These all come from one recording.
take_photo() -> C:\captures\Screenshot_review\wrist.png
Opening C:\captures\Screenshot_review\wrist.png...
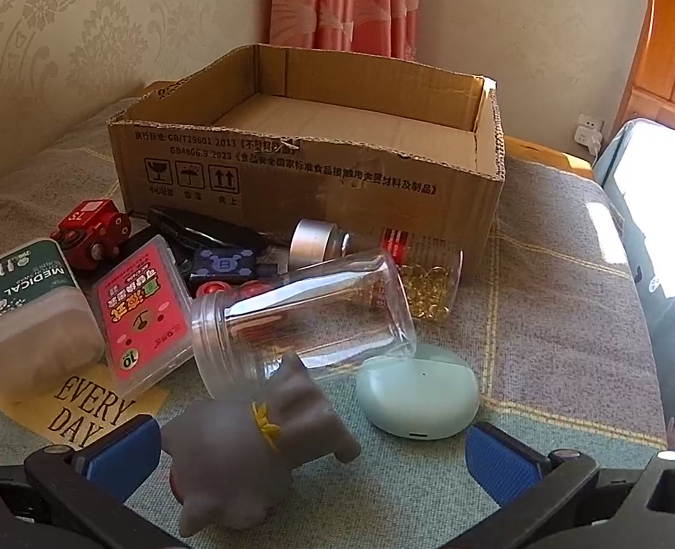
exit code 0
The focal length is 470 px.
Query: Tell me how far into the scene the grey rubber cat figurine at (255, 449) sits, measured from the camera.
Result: 16 centimetres
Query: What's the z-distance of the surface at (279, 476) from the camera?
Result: 16 centimetres
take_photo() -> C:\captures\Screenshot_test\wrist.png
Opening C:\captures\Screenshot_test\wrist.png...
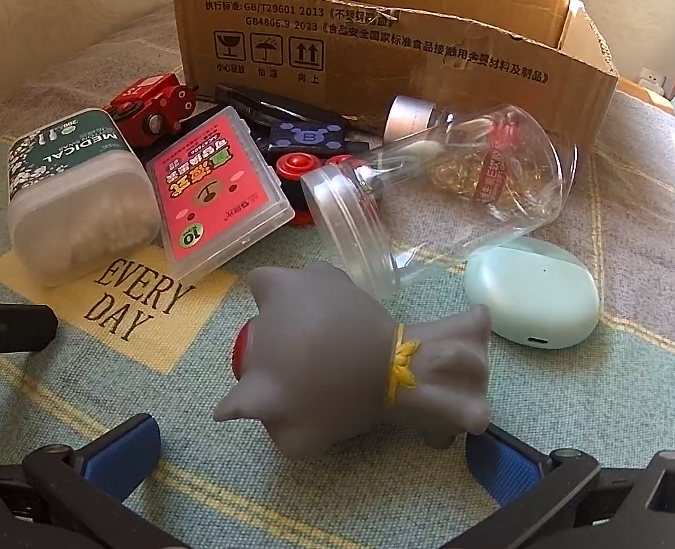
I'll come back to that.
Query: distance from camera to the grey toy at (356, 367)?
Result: 12 centimetres
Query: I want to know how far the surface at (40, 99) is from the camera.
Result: 29 centimetres
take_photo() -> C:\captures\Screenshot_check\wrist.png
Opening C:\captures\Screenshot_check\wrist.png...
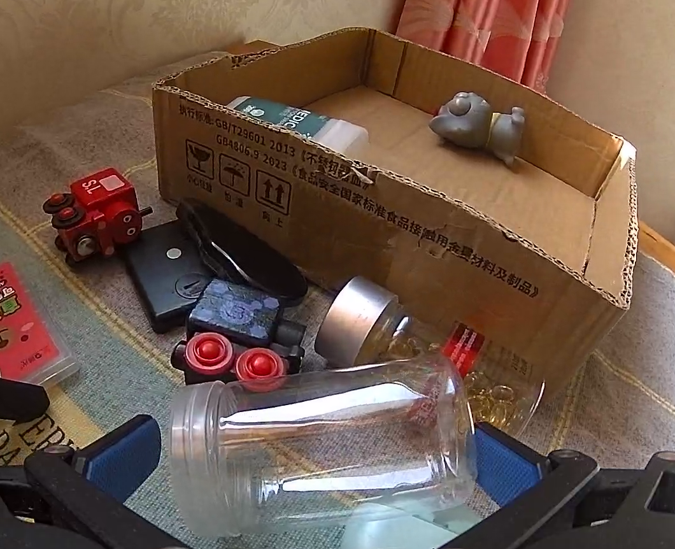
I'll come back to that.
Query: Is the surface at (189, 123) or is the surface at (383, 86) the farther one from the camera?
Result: The surface at (383, 86)
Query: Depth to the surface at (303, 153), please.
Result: 20 centimetres
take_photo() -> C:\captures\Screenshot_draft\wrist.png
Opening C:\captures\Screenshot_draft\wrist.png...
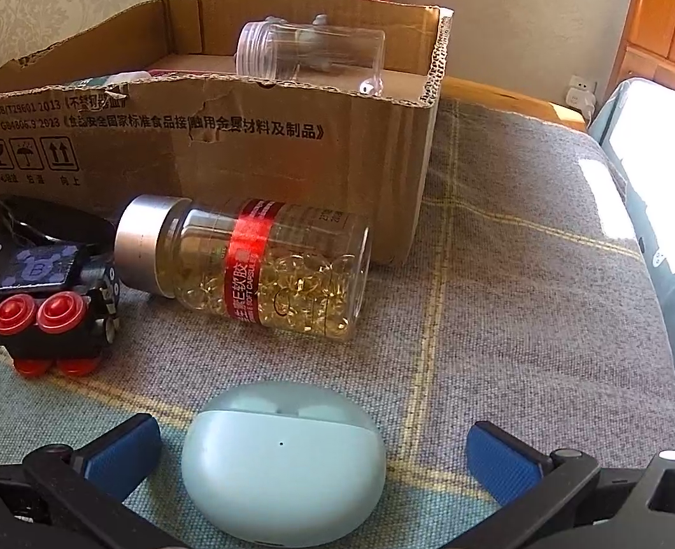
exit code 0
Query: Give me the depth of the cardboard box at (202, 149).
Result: 18 centimetres
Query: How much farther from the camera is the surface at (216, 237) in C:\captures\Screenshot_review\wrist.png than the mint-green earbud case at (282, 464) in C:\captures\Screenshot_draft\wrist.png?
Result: 16 centimetres
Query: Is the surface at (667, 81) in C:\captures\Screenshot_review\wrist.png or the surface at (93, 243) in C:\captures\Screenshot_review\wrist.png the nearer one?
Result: The surface at (93, 243) in C:\captures\Screenshot_review\wrist.png
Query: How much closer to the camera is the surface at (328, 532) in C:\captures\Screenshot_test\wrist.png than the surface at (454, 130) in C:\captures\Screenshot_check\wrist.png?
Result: 22 centimetres
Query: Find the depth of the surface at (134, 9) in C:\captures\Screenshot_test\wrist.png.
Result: 43 centimetres
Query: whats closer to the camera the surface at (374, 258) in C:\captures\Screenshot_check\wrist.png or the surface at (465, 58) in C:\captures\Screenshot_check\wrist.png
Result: The surface at (374, 258) in C:\captures\Screenshot_check\wrist.png
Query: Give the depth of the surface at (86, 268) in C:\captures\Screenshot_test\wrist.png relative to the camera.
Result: 19 centimetres
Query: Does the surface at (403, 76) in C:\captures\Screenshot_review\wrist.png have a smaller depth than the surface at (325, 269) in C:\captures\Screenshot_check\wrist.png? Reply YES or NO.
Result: NO
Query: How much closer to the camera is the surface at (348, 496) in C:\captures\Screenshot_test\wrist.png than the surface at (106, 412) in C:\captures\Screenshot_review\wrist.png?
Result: 7 centimetres
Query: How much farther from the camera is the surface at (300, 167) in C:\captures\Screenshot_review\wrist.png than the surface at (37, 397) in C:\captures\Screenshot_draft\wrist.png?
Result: 12 centimetres
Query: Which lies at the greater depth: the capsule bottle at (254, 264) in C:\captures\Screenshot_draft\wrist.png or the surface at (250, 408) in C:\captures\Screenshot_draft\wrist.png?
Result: The capsule bottle at (254, 264) in C:\captures\Screenshot_draft\wrist.png
